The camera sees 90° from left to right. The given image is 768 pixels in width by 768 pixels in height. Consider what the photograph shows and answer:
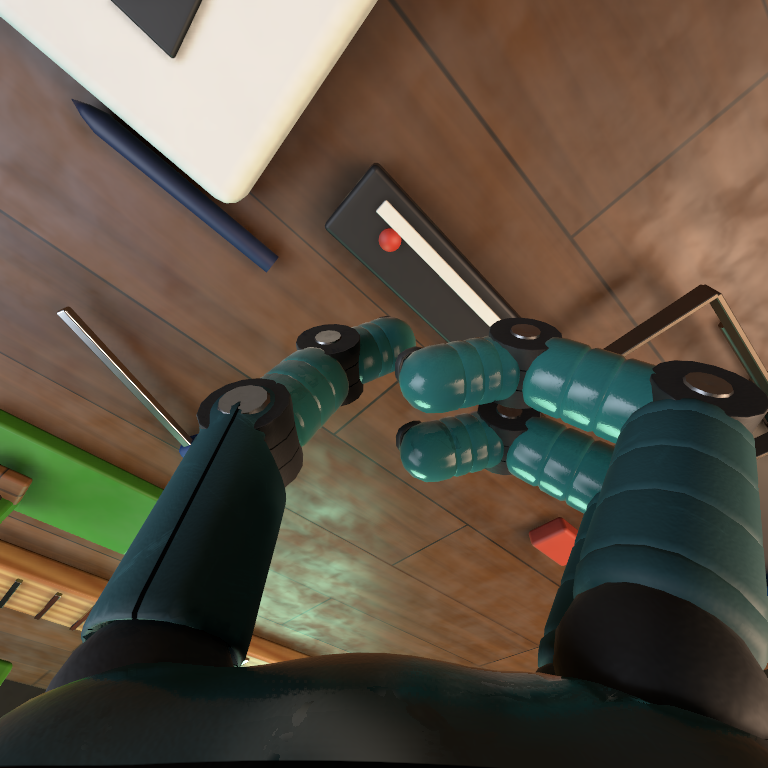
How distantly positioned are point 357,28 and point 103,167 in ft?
0.639

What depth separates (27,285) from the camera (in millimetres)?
320

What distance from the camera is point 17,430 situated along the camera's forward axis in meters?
0.397

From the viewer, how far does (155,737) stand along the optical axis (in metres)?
0.030

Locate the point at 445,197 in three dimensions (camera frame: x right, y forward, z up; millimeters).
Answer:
(44, 273, 132)

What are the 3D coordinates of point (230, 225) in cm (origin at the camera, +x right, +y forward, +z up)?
(-11.0, 27.5, 11.3)

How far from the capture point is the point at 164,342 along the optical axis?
0.348 meters

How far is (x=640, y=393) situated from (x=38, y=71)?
36.6 centimetres

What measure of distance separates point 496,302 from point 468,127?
11.8 cm

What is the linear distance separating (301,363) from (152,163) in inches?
9.71

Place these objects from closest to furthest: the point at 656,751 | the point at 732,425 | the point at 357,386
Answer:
1. the point at 656,751
2. the point at 732,425
3. the point at 357,386

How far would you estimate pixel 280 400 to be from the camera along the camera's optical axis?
0.085 metres

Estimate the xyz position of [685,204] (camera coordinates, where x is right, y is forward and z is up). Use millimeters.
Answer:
(213, 271, 127)

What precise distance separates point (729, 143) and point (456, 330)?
0.689 feet

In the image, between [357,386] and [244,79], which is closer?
[357,386]

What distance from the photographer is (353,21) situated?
20.0cm

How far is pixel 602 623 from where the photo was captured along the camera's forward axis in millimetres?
39

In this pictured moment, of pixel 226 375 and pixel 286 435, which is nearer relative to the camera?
pixel 286 435

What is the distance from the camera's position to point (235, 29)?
19.8cm

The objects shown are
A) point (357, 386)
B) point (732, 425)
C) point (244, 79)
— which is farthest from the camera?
point (244, 79)

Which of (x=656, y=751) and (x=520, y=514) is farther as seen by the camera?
(x=520, y=514)

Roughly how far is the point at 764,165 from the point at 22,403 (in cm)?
66.2

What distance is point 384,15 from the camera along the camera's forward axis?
219mm
